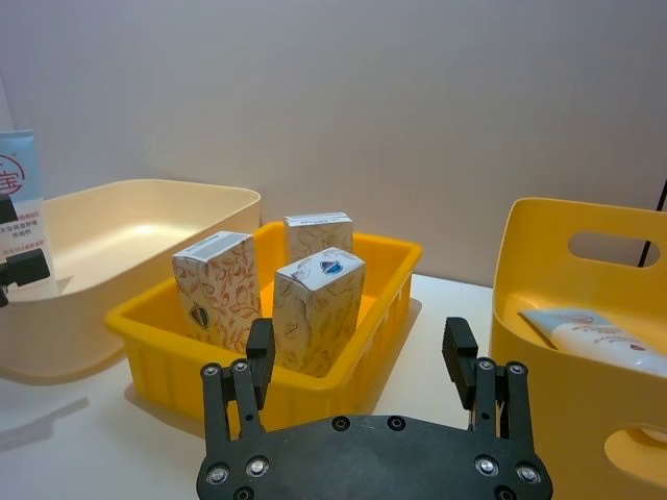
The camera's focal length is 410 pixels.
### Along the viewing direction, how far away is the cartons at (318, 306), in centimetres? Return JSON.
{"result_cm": 27.4}

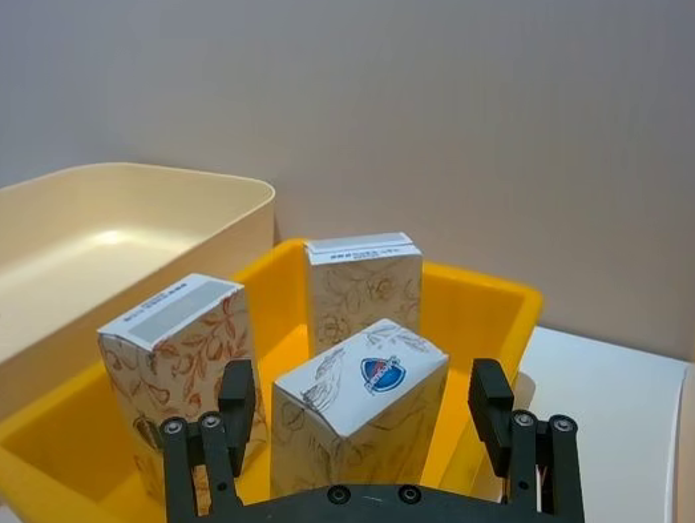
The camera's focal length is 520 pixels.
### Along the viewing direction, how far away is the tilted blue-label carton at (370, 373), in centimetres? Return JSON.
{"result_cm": 18.5}

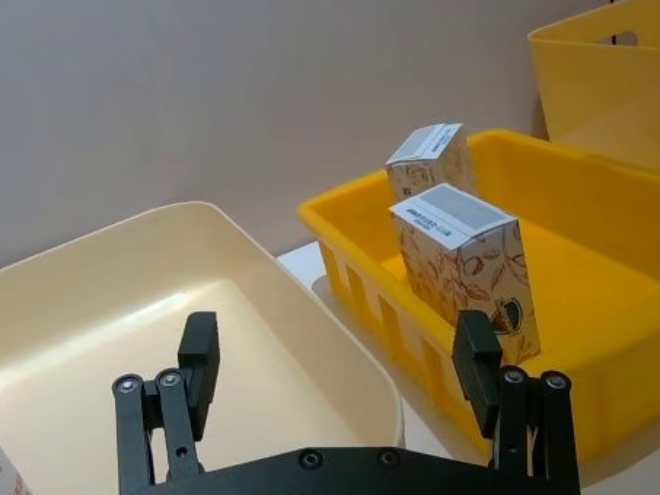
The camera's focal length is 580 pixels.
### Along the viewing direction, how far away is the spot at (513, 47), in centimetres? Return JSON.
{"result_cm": 53.5}

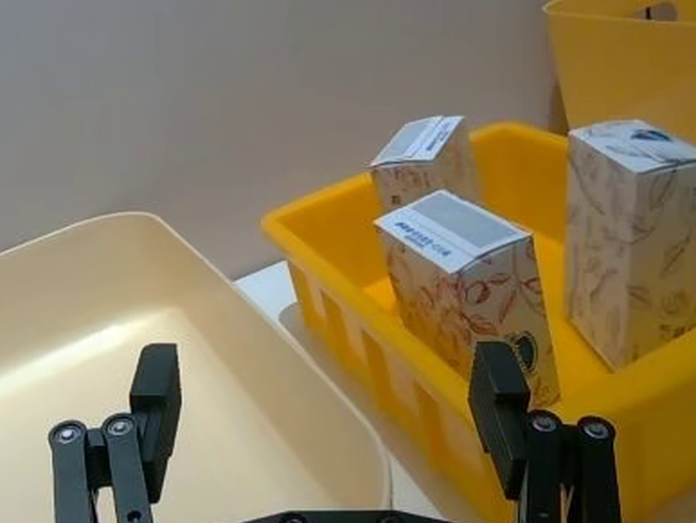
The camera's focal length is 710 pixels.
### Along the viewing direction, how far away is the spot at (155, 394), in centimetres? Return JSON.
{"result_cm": 16.8}

